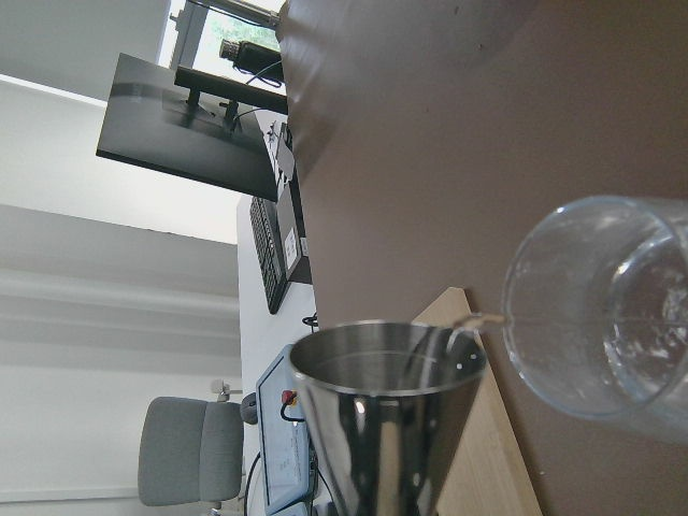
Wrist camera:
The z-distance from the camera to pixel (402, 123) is 63.5 cm.
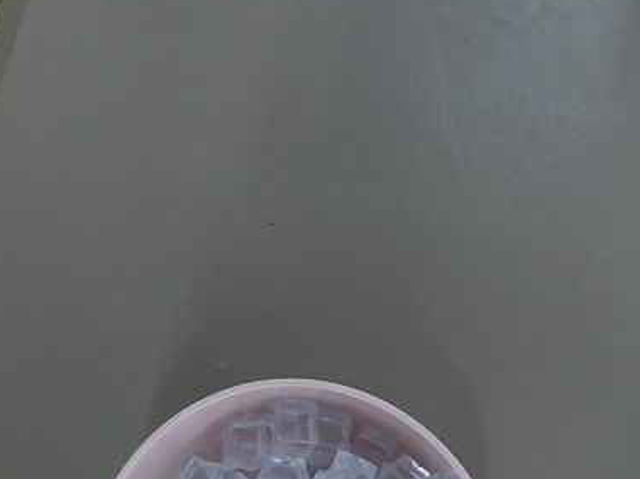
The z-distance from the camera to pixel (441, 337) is 46.5 cm.
